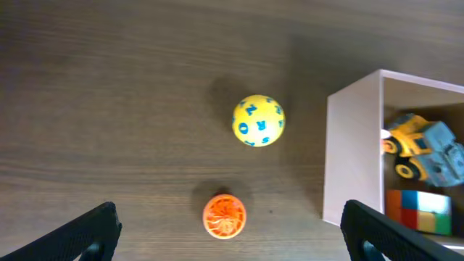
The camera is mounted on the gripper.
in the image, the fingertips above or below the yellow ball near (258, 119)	below
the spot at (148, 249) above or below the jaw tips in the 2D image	below
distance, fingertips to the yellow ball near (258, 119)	187mm
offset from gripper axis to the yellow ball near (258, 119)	30mm to the right, 37mm down
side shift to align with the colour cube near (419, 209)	244mm to the right
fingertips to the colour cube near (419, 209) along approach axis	158mm
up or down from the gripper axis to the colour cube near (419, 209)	down
